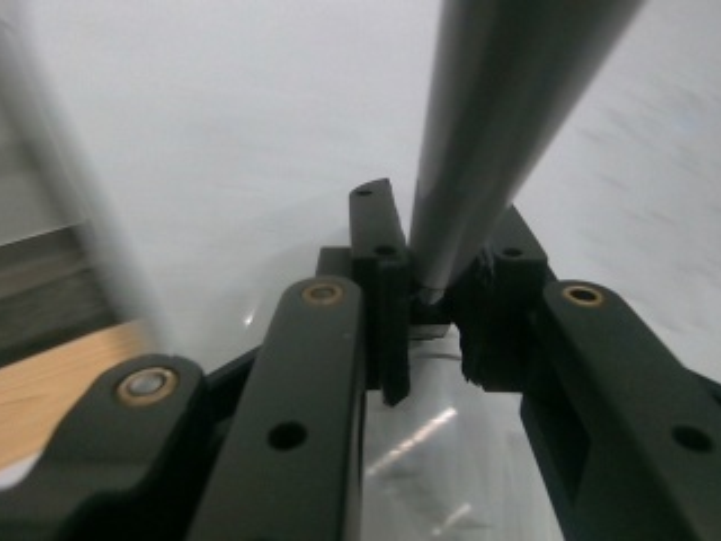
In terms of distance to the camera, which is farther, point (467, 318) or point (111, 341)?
point (111, 341)

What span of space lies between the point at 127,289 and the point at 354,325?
0.173 feet

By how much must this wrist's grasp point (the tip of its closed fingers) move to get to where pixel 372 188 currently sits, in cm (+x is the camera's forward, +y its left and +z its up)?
(1.3, 0.9, 1.6)

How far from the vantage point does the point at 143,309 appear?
0.099 m

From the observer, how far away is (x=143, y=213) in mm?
104

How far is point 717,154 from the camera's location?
0.202 metres

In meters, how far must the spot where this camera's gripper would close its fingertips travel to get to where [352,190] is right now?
0.023

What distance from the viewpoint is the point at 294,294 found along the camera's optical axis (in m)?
0.079

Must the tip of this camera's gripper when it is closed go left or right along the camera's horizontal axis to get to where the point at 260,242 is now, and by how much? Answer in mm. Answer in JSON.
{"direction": "left", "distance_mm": 34}

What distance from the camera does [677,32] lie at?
21.8cm

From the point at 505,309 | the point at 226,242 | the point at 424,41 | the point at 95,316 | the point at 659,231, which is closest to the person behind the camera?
the point at 505,309

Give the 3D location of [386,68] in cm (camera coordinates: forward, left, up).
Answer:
(14.1, -0.8, 5.8)

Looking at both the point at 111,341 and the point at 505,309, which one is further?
the point at 111,341

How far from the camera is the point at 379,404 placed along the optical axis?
0.113 metres

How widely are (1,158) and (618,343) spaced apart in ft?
4.907

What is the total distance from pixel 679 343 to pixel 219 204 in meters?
0.153

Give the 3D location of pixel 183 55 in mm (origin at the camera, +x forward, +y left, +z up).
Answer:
(117, 41, 51)

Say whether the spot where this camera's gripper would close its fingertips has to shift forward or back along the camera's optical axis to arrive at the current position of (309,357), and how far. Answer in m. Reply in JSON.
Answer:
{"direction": "back", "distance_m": 0.042}

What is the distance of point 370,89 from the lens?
0.136 m

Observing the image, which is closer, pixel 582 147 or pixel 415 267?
pixel 415 267

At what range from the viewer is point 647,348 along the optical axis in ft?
0.213

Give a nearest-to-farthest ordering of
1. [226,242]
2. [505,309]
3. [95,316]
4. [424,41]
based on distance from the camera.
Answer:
[505,309], [226,242], [424,41], [95,316]

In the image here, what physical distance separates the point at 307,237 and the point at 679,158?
0.537 feet

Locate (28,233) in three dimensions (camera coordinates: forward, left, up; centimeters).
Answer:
(132.5, 86.3, 9.7)

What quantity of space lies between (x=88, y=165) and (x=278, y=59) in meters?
0.053

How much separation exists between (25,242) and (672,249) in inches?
60.07

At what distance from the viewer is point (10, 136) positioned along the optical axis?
4.036 ft
